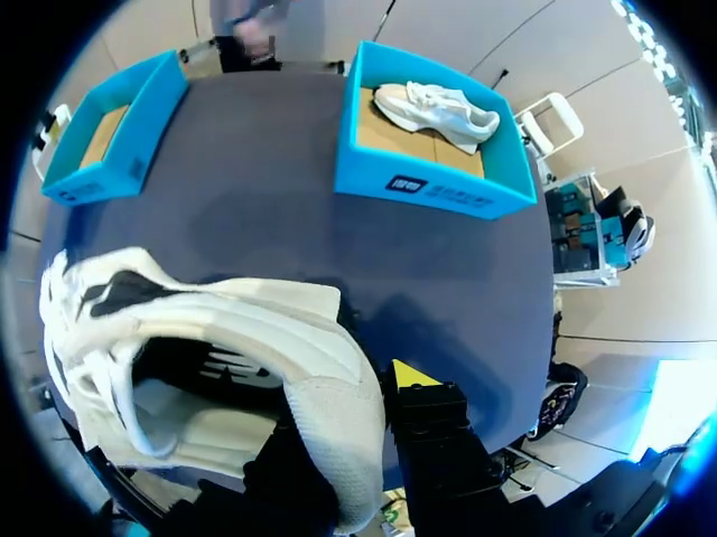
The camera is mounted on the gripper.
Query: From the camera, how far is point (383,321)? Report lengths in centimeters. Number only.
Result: 40
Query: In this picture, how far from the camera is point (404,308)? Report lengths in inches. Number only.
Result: 16
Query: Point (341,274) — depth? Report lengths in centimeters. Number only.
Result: 39
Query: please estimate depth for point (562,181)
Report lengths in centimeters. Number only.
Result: 131
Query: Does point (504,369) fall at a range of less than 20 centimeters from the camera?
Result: No.
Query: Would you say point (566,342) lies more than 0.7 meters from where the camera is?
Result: Yes.
